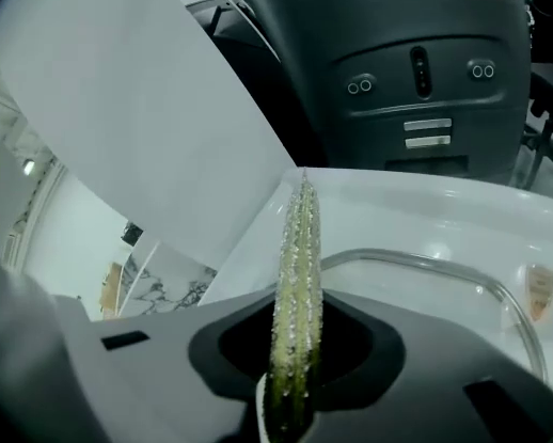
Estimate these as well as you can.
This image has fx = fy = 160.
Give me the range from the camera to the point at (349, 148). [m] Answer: 0.364m
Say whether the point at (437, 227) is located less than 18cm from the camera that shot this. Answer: yes
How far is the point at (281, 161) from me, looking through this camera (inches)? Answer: 11.3in
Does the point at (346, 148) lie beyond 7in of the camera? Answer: yes
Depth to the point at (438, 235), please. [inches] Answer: 3.7in
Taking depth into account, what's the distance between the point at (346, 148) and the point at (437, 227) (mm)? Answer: 341mm
